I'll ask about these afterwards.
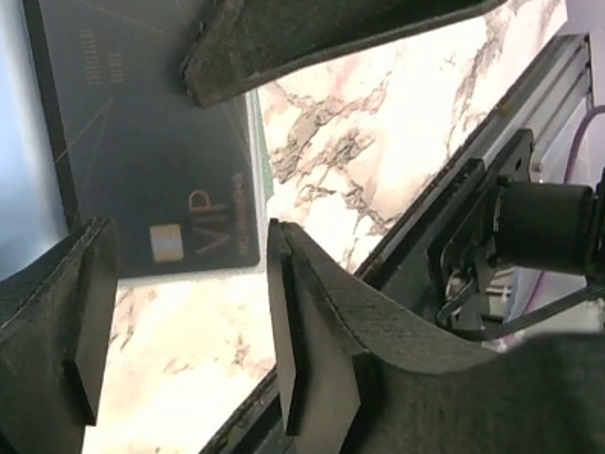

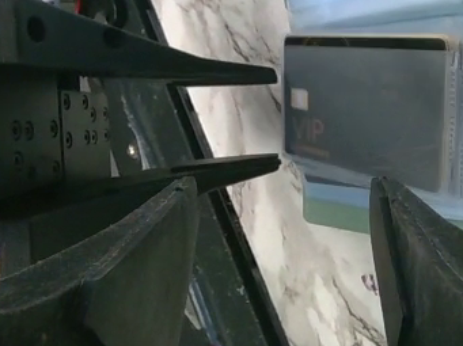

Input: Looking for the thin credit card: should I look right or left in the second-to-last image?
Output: left
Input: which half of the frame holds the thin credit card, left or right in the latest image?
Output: right
